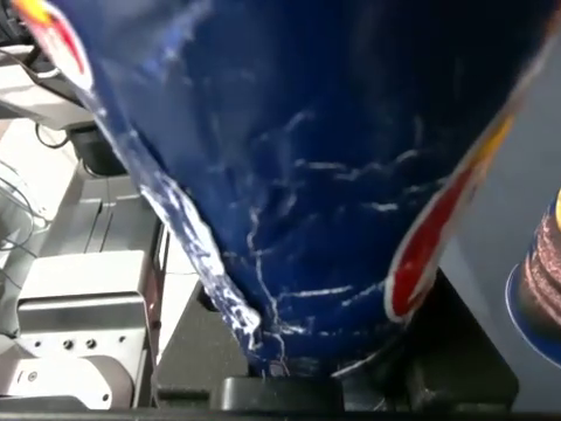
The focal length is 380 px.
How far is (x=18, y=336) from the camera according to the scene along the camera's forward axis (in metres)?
0.409

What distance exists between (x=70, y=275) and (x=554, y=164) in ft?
1.472

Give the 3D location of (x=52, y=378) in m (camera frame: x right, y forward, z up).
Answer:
(-0.215, 0.357, -0.158)

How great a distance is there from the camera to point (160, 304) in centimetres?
42.8

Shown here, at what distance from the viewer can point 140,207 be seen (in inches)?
18.25

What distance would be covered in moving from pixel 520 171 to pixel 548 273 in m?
0.112

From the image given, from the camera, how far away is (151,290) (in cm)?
41.3

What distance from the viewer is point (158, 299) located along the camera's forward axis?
1.389 feet

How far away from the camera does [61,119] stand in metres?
0.419

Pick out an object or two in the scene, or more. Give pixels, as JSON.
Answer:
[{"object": "held can", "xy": [304, 176]}]

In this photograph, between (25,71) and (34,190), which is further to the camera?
(34,190)

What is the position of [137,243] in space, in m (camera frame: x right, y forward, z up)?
(-0.163, 0.433, -0.038)

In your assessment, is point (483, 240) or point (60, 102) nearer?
point (483, 240)

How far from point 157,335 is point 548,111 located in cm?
40.5

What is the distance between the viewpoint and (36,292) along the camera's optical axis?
1.326 feet

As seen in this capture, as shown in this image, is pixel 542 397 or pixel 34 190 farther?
pixel 34 190

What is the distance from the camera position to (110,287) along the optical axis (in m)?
0.402

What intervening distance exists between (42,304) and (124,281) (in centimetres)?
9.0
